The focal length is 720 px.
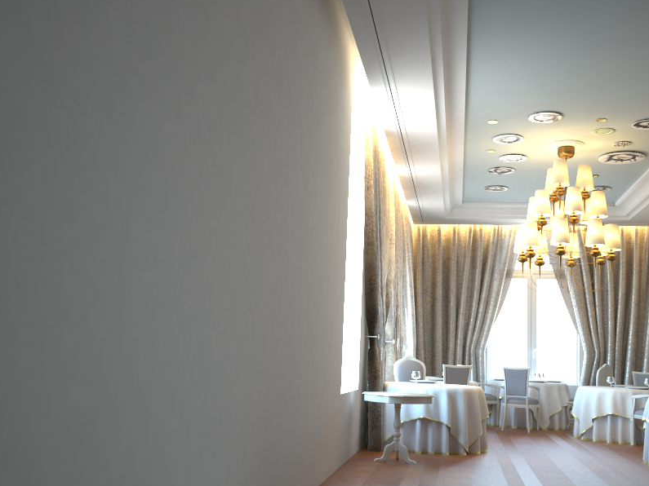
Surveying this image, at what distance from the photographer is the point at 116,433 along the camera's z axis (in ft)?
8.52

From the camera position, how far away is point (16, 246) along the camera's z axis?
2017 millimetres

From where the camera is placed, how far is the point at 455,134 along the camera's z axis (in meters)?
9.99

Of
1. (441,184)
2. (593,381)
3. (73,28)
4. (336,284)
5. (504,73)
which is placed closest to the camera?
(73,28)

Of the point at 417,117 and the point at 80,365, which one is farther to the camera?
the point at 417,117

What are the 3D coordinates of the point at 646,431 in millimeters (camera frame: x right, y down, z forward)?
(4017, 2359, 8874)

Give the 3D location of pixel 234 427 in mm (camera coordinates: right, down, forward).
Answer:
(-495, 1020, 3970)

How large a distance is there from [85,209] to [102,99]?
392mm

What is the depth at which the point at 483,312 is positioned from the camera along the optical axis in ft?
48.9

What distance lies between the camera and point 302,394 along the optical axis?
569 centimetres

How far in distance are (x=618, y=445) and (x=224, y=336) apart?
8.84m

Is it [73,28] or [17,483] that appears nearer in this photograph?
[17,483]

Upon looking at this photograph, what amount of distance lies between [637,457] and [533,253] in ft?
9.82

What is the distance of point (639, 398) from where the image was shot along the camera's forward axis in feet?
35.2

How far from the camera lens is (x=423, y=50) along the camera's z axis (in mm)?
6879

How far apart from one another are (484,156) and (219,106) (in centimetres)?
813

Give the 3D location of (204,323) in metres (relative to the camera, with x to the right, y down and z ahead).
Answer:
(-0.58, 0.39, 3.49)

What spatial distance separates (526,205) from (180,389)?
39.4ft

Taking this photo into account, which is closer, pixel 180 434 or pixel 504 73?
pixel 180 434

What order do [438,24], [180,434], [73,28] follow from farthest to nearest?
[438,24], [180,434], [73,28]

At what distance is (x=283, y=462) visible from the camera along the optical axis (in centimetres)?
510

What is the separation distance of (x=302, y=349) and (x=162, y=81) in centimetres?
311

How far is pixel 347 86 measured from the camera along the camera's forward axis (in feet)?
25.3
